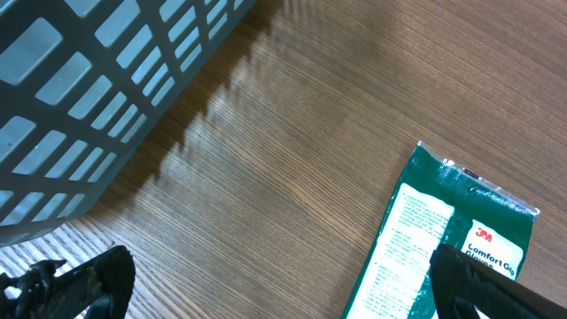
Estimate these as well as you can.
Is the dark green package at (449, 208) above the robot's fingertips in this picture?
yes
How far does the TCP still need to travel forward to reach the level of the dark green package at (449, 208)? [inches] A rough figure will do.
6 in
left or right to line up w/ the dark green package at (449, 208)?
right
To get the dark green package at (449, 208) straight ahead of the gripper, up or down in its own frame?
down
